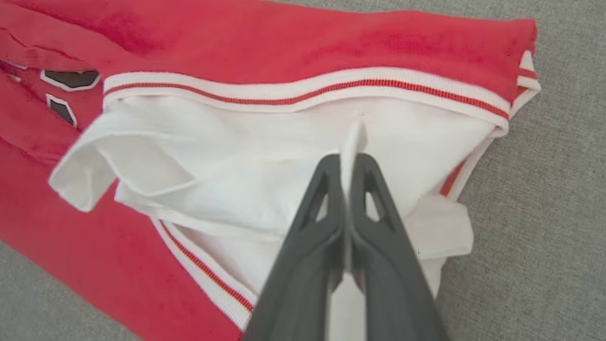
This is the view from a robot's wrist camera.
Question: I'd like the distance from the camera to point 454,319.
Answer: About 0.161 m from the camera.

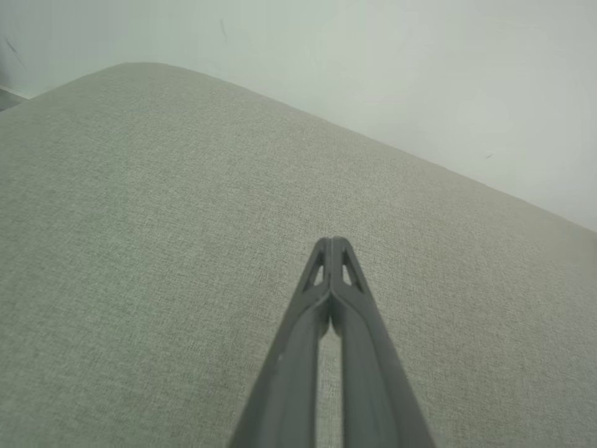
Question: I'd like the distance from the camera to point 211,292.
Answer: About 0.199 m from the camera.

